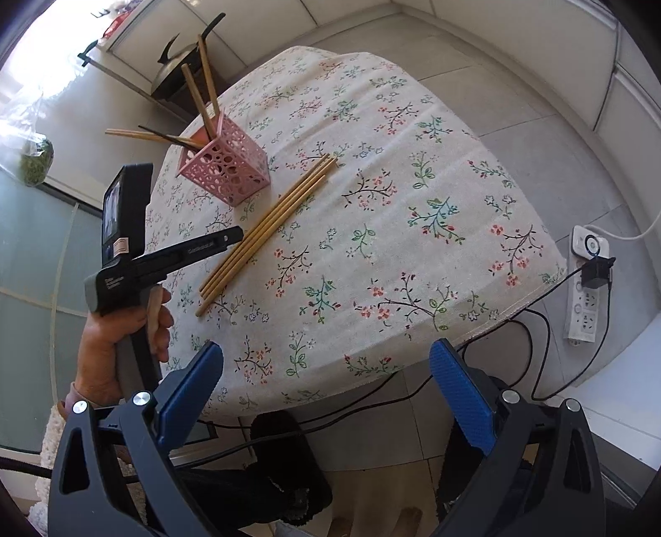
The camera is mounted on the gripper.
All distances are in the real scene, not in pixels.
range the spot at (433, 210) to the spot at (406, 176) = 2 in
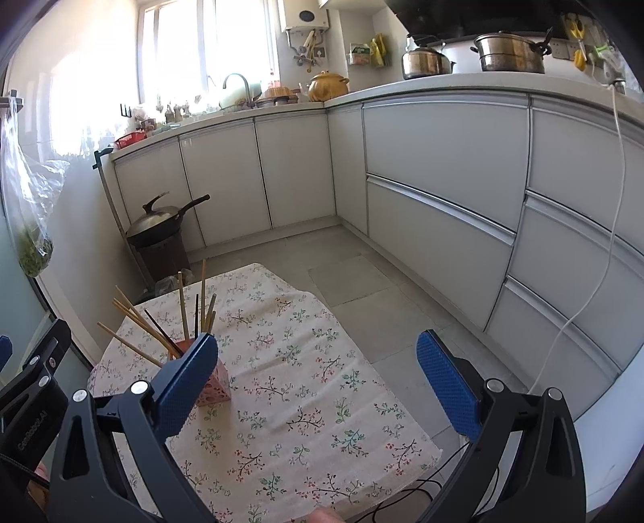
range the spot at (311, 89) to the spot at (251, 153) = 19 in
